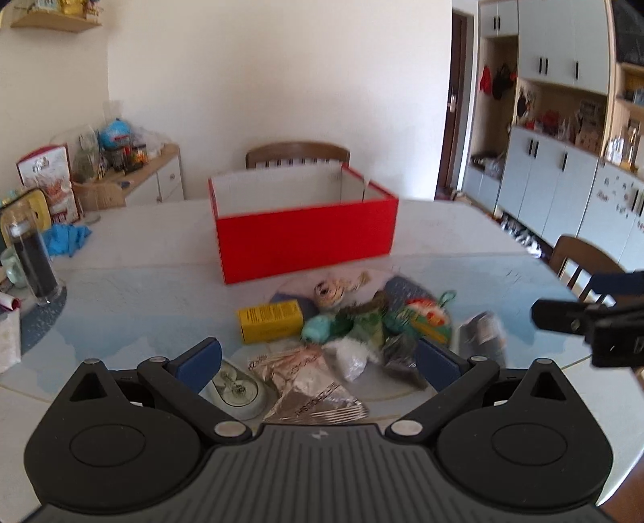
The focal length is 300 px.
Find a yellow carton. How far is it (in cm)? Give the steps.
Pixel: (267, 322)
Opposite edges: (240, 327), (302, 316)
Size in the image = √((302 - 240)² + (327 - 316)²) = 63 px
Actual size ≈ 7.1 cm
Distance from the camera = focal length × actual size / size in the image = 300 × 7.1 / 63 = 33.8 cm
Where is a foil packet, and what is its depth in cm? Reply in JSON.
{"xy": [312, 398], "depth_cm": 23.9}
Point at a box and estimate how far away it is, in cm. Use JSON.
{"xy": [280, 220], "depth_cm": 40.2}
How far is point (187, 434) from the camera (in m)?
0.054
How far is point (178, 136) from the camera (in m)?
1.182
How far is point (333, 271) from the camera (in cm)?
46.9
